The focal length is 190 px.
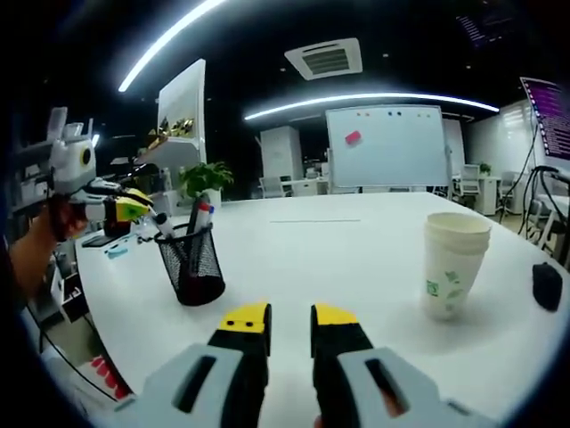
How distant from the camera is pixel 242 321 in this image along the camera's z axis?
0.080m

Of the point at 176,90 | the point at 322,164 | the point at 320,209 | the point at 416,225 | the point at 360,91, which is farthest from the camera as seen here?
the point at 322,164

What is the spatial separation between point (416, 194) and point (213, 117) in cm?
456.7

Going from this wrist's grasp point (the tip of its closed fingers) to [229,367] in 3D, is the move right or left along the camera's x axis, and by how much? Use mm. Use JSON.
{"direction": "left", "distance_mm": 33}

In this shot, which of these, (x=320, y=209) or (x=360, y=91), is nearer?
(x=320, y=209)

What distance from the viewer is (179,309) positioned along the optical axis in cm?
19.5

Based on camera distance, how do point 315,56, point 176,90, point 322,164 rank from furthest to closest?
point 322,164, point 315,56, point 176,90

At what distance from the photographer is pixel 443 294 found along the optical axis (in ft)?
0.397

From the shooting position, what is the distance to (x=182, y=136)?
115.9 centimetres

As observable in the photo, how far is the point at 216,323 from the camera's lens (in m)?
0.177

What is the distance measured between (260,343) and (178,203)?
1292 millimetres

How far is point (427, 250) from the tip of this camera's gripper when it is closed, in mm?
117

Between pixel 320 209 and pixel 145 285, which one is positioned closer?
pixel 145 285

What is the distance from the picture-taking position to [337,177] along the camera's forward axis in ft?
4.389

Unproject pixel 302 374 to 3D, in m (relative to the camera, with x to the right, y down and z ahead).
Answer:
(0.007, 0.128, 0.111)

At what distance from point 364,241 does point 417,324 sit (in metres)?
0.248

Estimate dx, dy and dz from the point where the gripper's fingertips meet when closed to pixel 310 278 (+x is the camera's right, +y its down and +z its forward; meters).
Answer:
(0.013, 0.038, 0.136)

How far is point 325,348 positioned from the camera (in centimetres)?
6.0

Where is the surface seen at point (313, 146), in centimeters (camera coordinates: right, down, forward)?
(65.9, -231.4, 605.4)

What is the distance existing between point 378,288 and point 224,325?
20.2 centimetres

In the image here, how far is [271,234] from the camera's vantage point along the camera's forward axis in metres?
0.491

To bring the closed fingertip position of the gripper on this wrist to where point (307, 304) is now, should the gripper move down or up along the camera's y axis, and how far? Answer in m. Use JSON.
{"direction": "down", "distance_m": 0.051}

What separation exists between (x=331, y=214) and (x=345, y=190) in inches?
104.92

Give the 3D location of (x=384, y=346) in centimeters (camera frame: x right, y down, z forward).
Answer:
(8.1, 11.7, 12.2)

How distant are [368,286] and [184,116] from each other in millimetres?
1731

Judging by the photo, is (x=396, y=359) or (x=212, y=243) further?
(x=212, y=243)

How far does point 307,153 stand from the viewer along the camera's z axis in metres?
6.183
